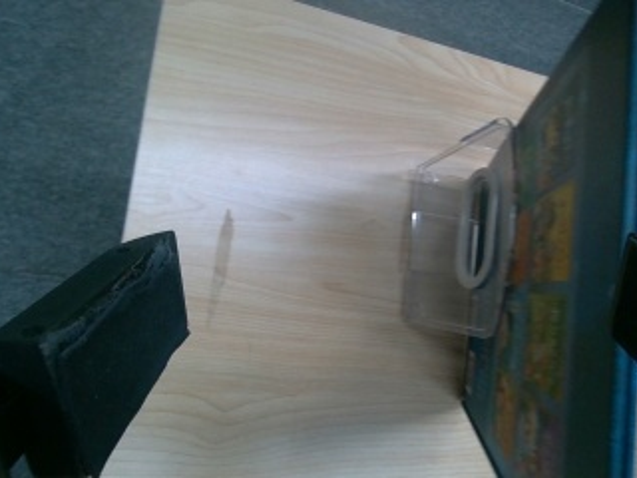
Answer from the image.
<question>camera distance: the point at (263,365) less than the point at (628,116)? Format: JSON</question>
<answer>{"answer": false}</answer>
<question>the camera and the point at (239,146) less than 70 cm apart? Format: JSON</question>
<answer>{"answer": true}</answer>
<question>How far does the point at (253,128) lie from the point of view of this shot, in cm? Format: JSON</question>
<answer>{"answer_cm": 37.1}</answer>
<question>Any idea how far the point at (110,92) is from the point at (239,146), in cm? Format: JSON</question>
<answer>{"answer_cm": 76.7}</answer>
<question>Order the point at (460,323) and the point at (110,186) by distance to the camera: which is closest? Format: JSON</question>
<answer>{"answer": "point at (460,323)"}</answer>
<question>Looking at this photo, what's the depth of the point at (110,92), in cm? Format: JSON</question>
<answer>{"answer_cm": 98.2}</answer>
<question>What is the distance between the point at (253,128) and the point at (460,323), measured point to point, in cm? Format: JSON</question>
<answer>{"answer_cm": 25.8}</answer>
